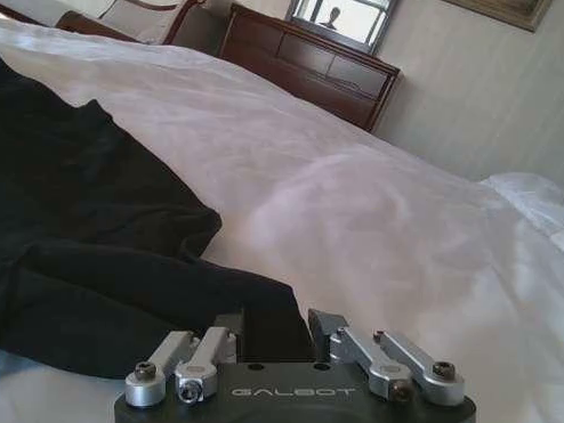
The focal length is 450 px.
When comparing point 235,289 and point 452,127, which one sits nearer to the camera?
point 235,289

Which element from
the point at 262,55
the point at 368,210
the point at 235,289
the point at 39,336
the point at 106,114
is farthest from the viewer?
the point at 262,55

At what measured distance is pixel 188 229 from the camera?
313mm

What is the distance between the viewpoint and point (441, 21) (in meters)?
3.025

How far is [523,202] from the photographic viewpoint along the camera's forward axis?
1045 millimetres

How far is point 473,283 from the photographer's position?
1.472ft

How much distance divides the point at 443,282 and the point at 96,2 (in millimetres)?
4139

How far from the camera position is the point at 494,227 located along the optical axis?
0.701 m

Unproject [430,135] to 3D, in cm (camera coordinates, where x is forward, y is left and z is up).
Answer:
(319.5, -103.7, 53.4)

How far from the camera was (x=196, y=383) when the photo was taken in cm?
11.9

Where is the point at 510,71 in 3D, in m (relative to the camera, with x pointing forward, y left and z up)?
(2.979, -1.474, 0.907)

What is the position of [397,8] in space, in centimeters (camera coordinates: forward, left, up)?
(307.6, -77.6, 137.0)

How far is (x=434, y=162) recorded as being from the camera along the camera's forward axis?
3200mm

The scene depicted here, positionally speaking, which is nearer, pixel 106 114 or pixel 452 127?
pixel 106 114

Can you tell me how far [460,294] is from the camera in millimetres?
412

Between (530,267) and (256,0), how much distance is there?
10.678 ft

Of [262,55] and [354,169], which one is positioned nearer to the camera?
[354,169]

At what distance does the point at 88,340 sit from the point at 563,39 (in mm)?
3423

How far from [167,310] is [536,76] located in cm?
332.9

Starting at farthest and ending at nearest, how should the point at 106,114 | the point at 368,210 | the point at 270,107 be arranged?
the point at 270,107 → the point at 368,210 → the point at 106,114

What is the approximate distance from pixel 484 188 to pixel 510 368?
3.091 feet

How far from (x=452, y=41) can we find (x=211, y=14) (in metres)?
1.591

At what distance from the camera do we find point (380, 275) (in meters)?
0.386
